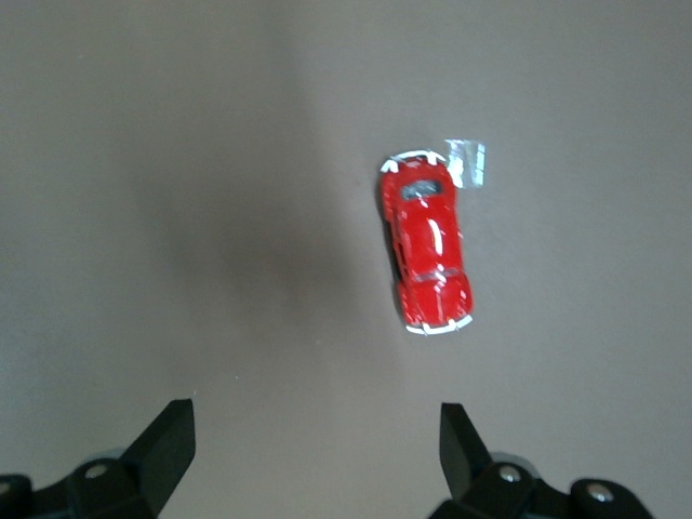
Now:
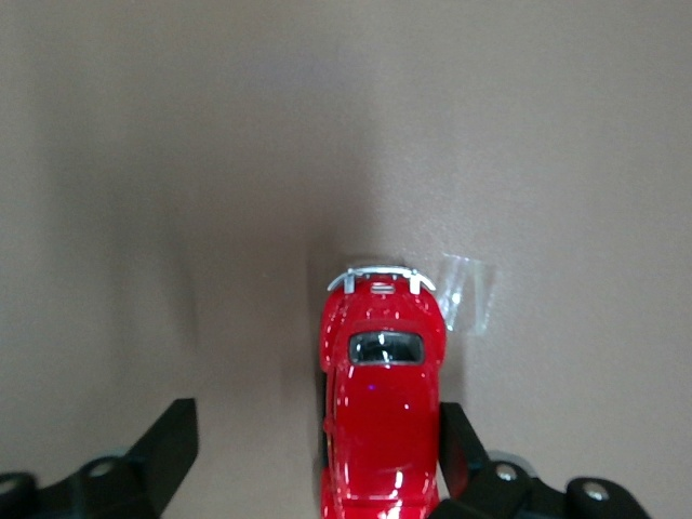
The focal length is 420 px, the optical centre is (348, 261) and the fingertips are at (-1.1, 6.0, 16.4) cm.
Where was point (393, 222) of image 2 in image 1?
[410, 123]
